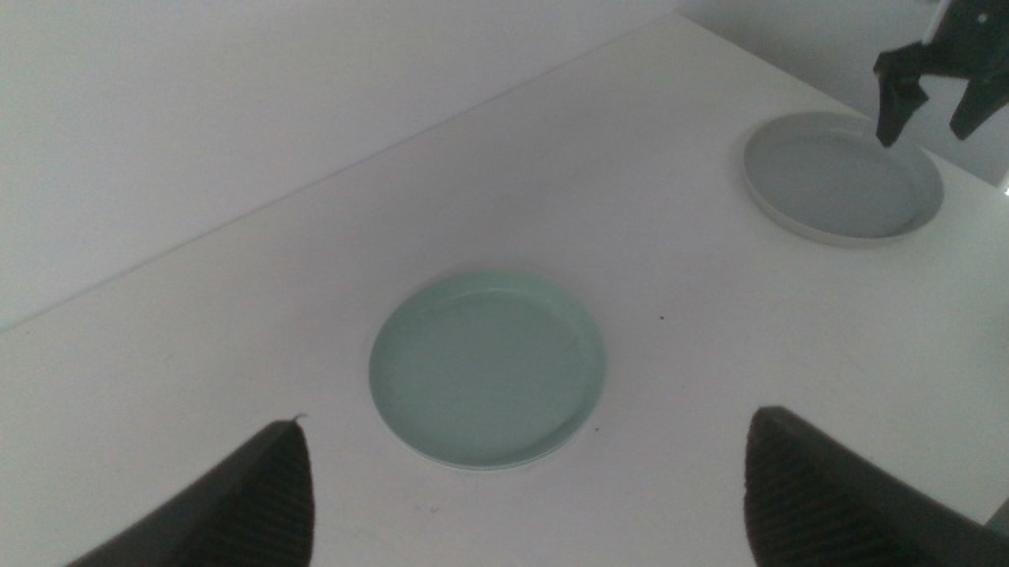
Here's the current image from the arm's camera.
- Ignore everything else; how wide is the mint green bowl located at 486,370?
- The width of the mint green bowl located at 486,370 is 7.3 inches.
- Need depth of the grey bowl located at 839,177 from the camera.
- The grey bowl located at 839,177 sits 27.4 inches from the camera.
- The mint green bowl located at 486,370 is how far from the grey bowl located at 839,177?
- The mint green bowl located at 486,370 lies at a distance from the grey bowl located at 839,177 of about 15.8 inches.
